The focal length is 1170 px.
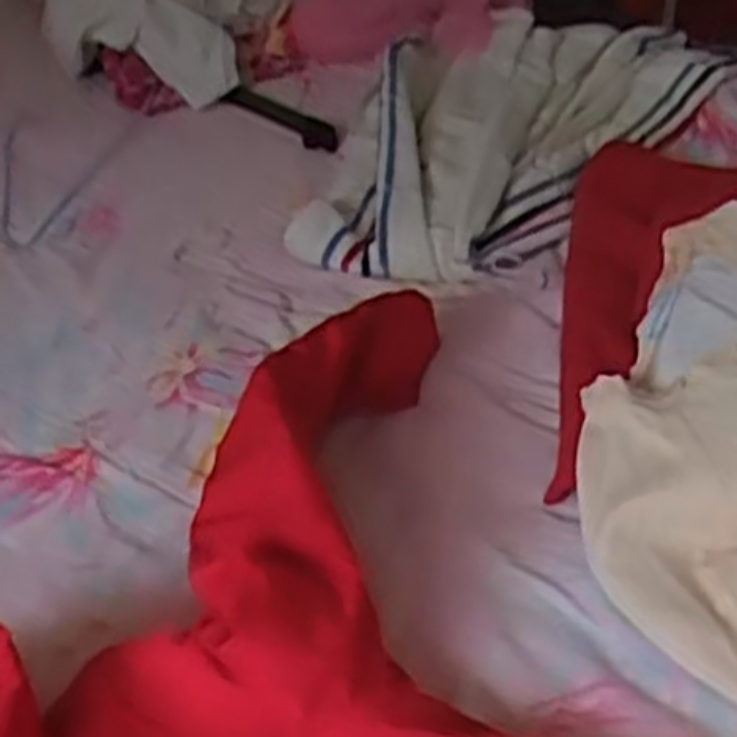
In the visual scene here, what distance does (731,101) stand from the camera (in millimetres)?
1276

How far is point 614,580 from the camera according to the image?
32.99 inches

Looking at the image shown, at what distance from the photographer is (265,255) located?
115.4 centimetres

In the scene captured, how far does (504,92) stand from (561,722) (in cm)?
73.1

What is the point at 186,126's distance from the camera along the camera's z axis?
50.69 inches

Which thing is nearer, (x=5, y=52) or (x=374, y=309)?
(x=374, y=309)

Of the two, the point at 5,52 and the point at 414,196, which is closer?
the point at 414,196

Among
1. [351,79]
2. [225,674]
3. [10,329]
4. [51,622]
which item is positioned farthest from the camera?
[351,79]

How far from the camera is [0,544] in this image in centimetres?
88.1

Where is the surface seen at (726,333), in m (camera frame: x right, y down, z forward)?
(0.297, -0.029, 0.956)

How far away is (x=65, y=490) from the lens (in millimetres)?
911

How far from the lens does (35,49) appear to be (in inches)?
51.43

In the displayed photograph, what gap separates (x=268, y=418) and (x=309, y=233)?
0.38m

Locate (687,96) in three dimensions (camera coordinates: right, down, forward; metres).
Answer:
(0.359, -0.306, 1.299)

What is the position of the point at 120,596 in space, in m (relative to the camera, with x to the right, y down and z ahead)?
(-0.179, 0.165, 0.854)

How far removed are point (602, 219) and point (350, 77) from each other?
13.67 inches

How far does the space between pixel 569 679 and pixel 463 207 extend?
485 mm

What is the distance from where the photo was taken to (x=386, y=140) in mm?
1204

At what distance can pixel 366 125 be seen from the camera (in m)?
1.27

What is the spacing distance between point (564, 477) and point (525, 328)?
0.646 ft

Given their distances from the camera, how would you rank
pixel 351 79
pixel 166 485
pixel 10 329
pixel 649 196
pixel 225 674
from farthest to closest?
pixel 351 79
pixel 649 196
pixel 10 329
pixel 166 485
pixel 225 674

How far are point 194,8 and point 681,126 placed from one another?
0.55 meters
